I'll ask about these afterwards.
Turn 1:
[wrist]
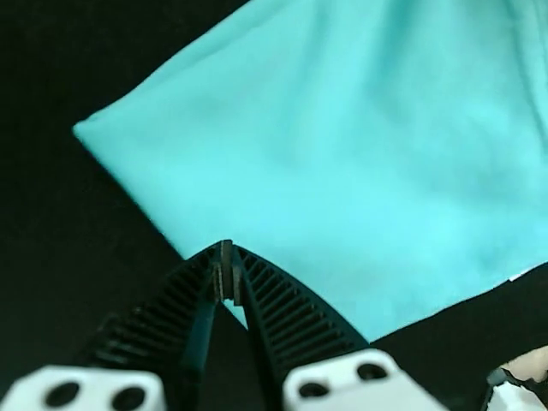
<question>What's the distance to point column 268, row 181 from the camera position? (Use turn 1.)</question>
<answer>18.9 centimeters</answer>
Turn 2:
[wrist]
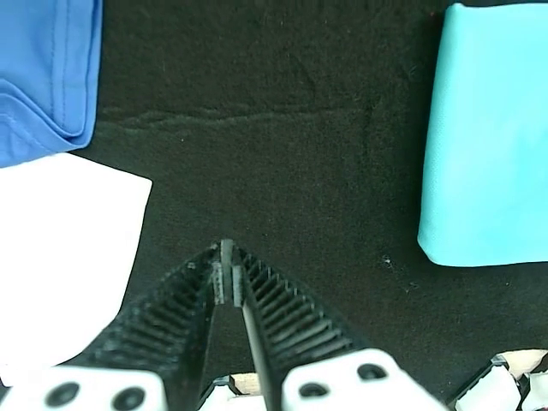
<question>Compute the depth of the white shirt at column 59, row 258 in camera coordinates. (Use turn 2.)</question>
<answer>25.9 centimeters</answer>
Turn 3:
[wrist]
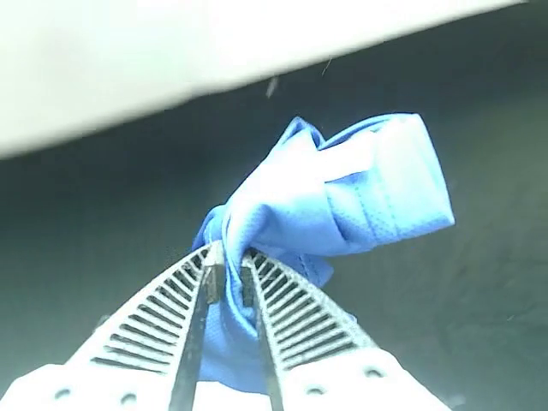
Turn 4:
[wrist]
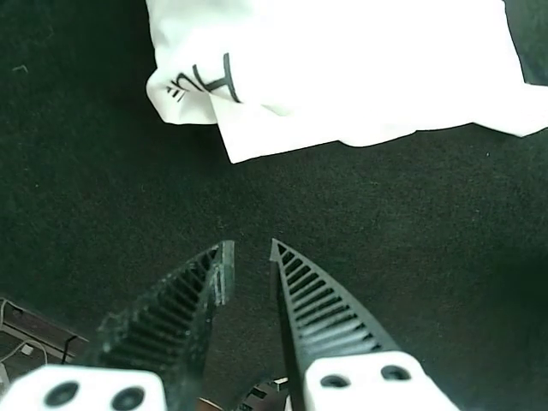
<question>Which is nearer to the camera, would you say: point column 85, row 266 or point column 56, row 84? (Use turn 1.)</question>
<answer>point column 56, row 84</answer>
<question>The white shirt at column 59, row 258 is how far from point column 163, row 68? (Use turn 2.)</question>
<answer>14.2 centimeters</answer>
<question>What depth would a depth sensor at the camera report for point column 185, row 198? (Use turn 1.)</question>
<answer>19.3 centimeters</answer>
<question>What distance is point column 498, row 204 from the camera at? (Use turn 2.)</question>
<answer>25.0 centimeters</answer>
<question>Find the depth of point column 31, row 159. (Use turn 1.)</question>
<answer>19.6 centimeters</answer>
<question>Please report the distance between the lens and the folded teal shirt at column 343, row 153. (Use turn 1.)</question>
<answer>18.2 centimeters</answer>
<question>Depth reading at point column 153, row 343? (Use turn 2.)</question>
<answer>8.8 centimeters</answer>
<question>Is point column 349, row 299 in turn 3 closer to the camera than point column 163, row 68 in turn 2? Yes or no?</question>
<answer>no</answer>
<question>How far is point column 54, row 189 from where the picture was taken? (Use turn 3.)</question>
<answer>53.6 centimeters</answer>
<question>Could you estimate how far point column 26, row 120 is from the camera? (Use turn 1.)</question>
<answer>18.9 centimeters</answer>
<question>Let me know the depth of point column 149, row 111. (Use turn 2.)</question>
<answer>23.4 centimeters</answer>
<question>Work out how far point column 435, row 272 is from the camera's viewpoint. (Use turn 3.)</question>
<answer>35.0 centimeters</answer>
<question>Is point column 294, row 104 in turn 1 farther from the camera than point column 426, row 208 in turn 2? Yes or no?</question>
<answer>no</answer>
